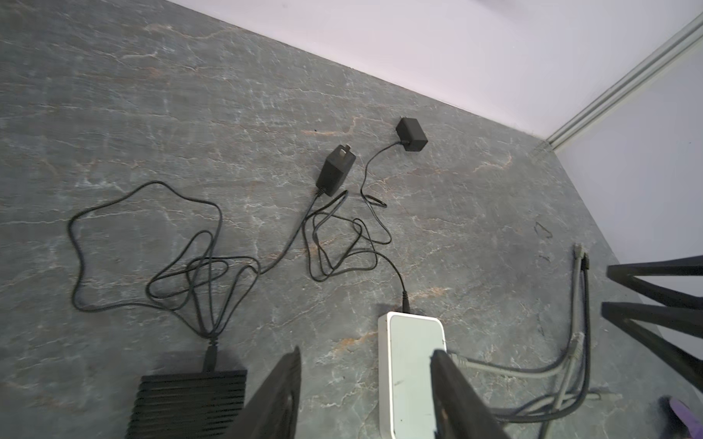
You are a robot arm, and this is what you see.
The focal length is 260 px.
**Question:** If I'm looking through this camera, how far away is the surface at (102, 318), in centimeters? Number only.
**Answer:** 20.4

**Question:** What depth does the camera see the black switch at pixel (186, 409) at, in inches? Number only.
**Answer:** 6.9

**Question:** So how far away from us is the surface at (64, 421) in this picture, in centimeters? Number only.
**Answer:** 17.4

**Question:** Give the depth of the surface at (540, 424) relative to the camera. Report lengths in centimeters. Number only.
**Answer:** 29.6

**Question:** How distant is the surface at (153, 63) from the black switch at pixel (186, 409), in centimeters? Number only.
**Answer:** 36.5

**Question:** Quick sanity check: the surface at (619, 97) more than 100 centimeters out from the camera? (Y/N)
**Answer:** N

